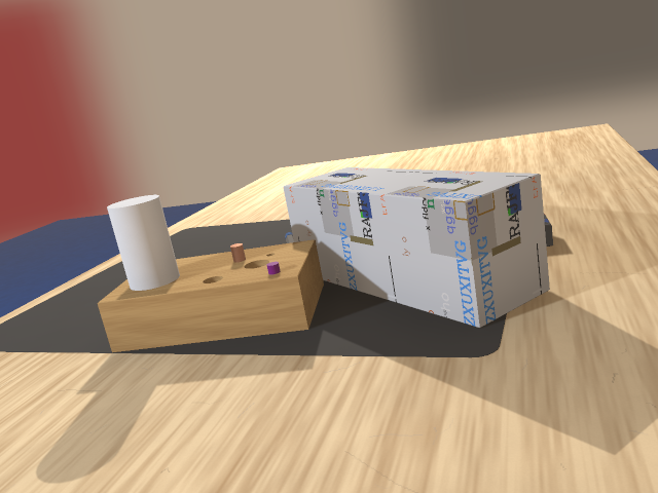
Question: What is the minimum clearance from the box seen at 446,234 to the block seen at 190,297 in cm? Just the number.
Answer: 0.5

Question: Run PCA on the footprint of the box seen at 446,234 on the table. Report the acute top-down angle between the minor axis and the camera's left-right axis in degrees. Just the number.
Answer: 33

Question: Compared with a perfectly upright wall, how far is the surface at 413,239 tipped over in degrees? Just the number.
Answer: 0

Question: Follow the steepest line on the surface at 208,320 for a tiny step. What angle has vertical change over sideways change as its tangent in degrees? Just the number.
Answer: 90

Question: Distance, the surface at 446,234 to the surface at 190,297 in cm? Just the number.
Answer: 17.5

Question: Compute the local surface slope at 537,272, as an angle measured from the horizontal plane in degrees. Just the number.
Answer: 90

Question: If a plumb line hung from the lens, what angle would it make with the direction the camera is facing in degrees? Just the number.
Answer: 74

